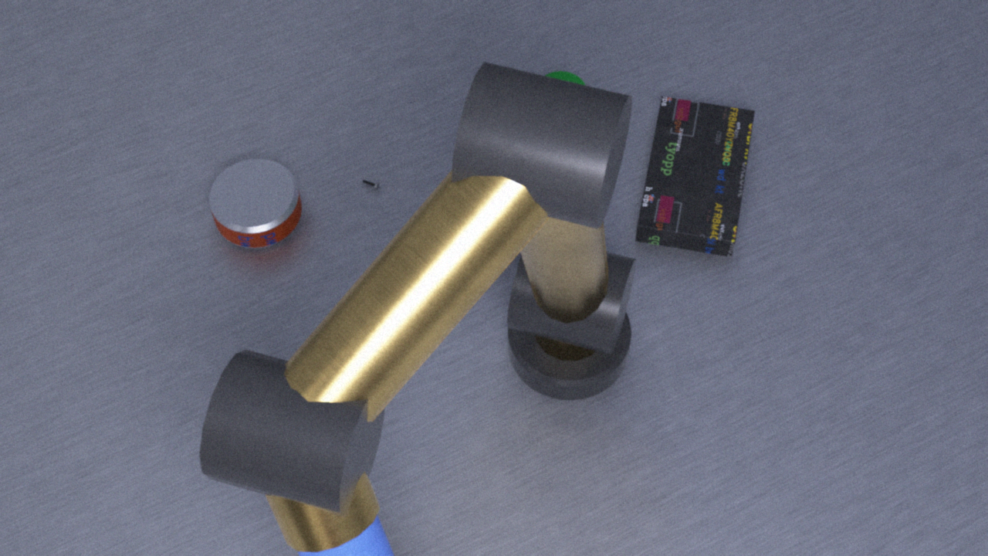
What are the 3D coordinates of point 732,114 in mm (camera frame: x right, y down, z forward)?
(234, -160, 1501)

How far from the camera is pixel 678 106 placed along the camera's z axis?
150.7 centimetres

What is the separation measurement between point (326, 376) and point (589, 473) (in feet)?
1.506

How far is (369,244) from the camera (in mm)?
1461

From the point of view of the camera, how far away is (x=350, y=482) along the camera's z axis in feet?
3.107

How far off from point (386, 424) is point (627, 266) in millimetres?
263

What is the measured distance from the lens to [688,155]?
4.844ft

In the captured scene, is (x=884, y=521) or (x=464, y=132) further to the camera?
(x=884, y=521)

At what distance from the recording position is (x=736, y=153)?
147.7 centimetres

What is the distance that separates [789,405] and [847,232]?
19.7 centimetres

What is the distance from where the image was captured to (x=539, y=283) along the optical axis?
46.09 inches

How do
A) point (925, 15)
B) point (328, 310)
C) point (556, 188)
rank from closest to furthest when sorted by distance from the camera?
point (556, 188) < point (328, 310) < point (925, 15)

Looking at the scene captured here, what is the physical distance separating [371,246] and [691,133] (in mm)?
330

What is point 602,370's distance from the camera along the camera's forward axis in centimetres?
135.0

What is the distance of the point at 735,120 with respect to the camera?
149.7 cm

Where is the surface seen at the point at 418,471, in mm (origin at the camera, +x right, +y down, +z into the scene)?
(-66, 169, 1340)

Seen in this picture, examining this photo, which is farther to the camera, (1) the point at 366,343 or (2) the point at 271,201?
(2) the point at 271,201
